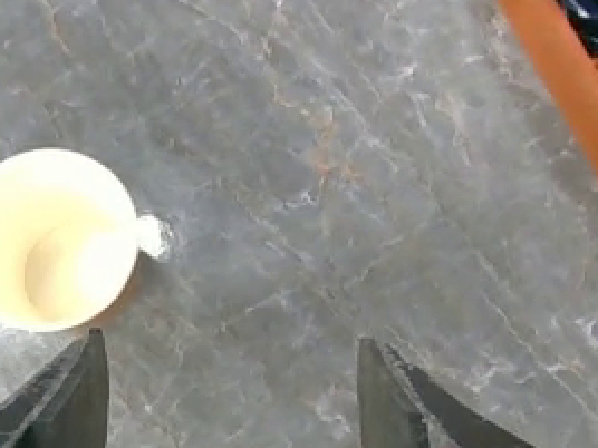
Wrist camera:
**Check: pixel (402, 420) nearer than 4.5 cm to camera?**
No

**Please tell me the depth of pixel (123, 119) as seen from the camera. Tell me briefly.**
Roughly 52.0 cm from the viewpoint.

**need distance pixel (248, 137) to pixel (503, 264)
Tell me briefly.**
Estimated: 16.6 cm.

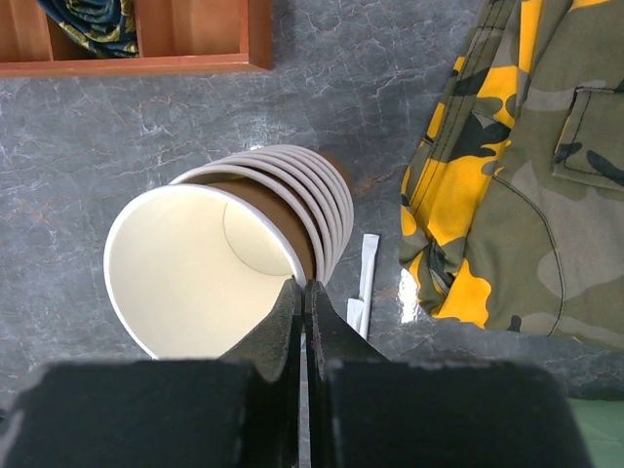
**Check: pixel (519, 227) nearer than 20 cm to camera?**
No

**Please tell me the depth of pixel (141, 178) as seen from the camera. Tell me briefly.**
Roughly 37.6 cm from the viewpoint.

**need distance pixel (286, 87) to pixel (413, 287)
Tell me briefly.**
Estimated: 20.4 cm.

